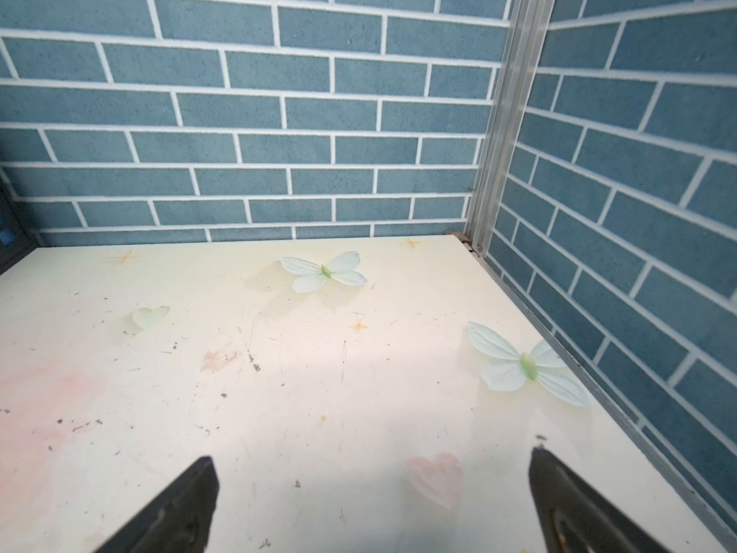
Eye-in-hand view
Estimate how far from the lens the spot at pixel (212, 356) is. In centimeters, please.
~27.4cm
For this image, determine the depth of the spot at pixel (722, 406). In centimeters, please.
~23.1cm
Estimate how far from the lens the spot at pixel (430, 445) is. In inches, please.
~8.8in
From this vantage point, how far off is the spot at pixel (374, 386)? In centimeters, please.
~26.0cm
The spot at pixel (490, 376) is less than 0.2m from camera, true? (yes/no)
no
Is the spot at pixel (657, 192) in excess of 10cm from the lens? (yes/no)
yes
